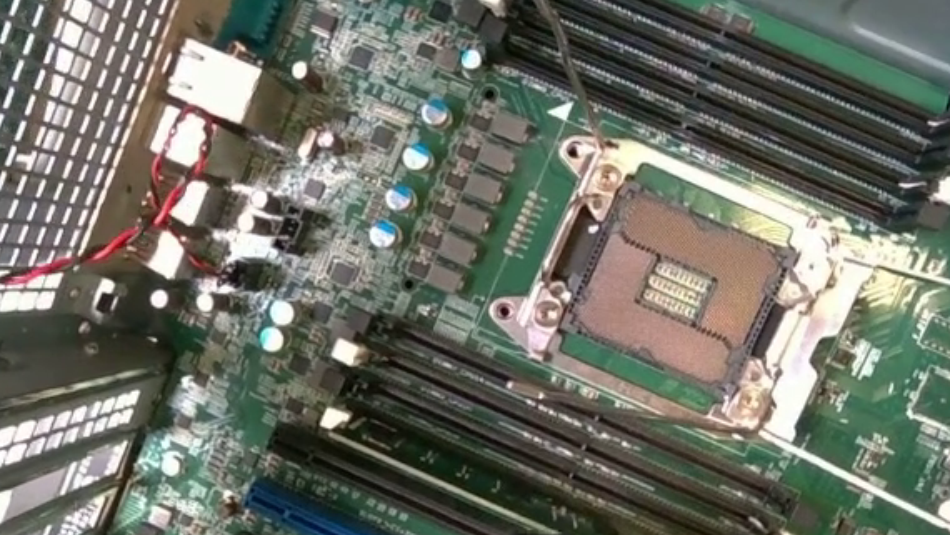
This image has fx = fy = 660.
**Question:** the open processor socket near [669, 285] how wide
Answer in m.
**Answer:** 0.086m.

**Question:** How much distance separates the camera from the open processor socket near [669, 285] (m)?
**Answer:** 0.210m.

